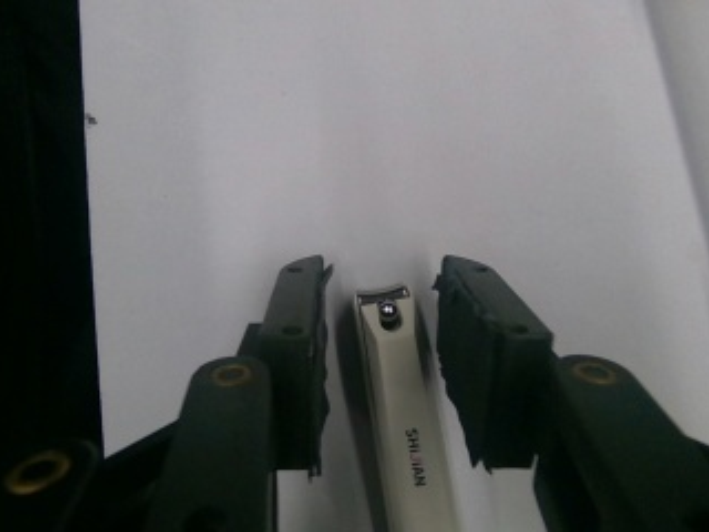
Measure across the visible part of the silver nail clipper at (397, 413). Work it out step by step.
Actual span ≈ 1.2 cm
Opposite edges: (372, 417), (429, 408)
Span in pixels = √((429 − 372)² + (417 − 408)²) = 58 px
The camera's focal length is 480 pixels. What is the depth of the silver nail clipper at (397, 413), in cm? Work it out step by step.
Depth = focal length × actual span / span in pixels = 480 × 1.2 / 58 = 9.9 cm
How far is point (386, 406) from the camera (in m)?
0.10
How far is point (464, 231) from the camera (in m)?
0.11
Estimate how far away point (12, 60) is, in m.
0.18
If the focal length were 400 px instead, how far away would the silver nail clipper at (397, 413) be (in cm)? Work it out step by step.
Depth = focal length × actual span / span in pixels = 400 × 1.2 / 58 = 8.3 cm
